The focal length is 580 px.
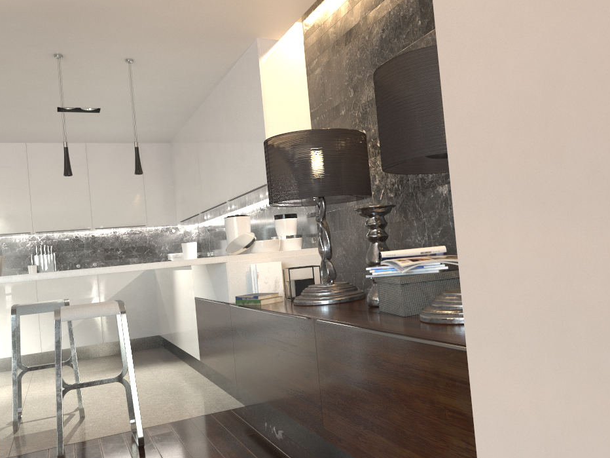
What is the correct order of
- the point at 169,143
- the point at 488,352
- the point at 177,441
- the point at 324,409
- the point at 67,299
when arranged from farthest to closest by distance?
1. the point at 169,143
2. the point at 67,299
3. the point at 177,441
4. the point at 324,409
5. the point at 488,352

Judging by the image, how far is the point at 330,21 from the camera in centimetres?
378

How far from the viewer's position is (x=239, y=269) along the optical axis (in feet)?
12.9

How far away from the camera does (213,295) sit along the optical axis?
14.1ft

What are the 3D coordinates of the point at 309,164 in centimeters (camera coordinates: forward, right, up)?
(305, 3, 34)

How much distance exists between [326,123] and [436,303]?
2.16m

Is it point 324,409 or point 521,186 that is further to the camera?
point 324,409

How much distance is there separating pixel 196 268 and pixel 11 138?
322 cm

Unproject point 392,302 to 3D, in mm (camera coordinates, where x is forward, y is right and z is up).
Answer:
(2385, 366, -307)

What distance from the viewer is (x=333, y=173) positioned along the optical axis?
120 inches

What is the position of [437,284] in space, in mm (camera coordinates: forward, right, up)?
(2310, 541, -227)

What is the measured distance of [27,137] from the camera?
6629 mm

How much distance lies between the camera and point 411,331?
187 centimetres

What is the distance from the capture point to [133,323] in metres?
6.94

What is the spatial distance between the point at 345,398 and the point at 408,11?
1.95 metres

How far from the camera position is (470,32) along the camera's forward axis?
1.06 meters

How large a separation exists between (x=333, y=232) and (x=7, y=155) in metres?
4.60

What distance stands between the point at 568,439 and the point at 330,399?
63.1 inches

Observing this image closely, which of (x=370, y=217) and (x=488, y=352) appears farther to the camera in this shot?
(x=370, y=217)

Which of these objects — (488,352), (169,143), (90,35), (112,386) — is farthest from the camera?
(169,143)

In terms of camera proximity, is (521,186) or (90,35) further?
(90,35)

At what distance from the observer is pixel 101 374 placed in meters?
5.66

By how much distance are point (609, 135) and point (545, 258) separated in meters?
0.23
